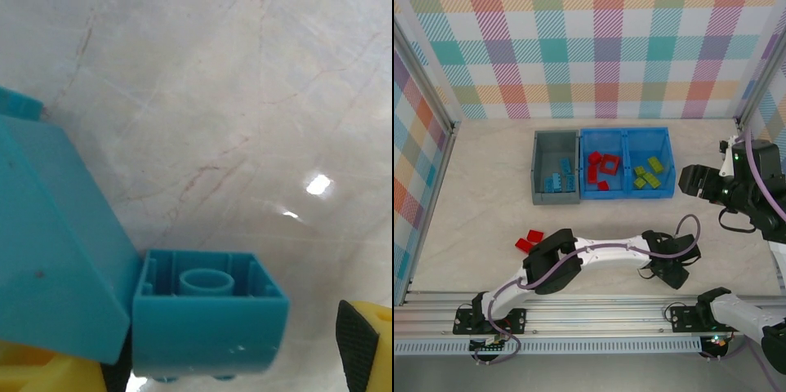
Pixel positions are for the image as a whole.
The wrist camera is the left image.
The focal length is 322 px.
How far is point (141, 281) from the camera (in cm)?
6.9
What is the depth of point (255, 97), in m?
0.09
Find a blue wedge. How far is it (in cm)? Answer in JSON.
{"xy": [42, 260], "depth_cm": 5.6}
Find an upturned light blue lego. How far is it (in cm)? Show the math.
Pixel: (209, 322)
Edge pixels: (132, 315), (287, 315)
Apparent size = 287 − 132 = 155 px
Real size ≈ 3.1 cm
Depth = focal length × real size / apparent size = 322 × 3.1 / 155 = 6.4 cm
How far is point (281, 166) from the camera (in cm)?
9.2
